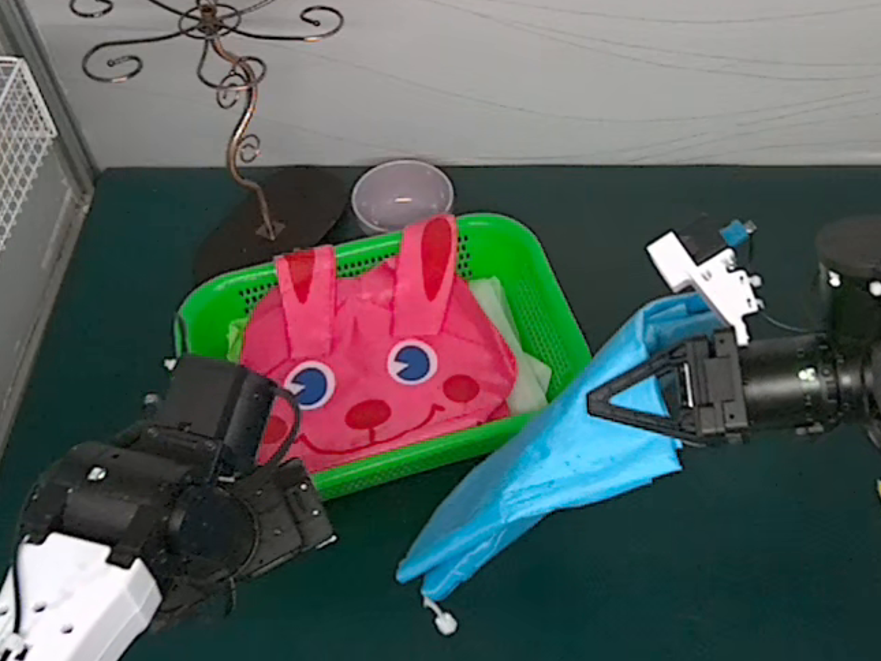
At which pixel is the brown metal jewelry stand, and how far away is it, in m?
(216, 27), 0.923 m
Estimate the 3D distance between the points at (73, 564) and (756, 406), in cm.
38.7
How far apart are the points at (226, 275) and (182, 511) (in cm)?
50.4
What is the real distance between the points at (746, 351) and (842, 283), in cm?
8.1
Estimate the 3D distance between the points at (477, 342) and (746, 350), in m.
0.421
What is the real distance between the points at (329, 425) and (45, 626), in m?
0.462
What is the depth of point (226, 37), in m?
0.920
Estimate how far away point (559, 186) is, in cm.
115.1
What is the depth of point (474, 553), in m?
0.669
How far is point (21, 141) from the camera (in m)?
0.777
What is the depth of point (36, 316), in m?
1.151
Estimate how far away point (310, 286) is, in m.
1.005
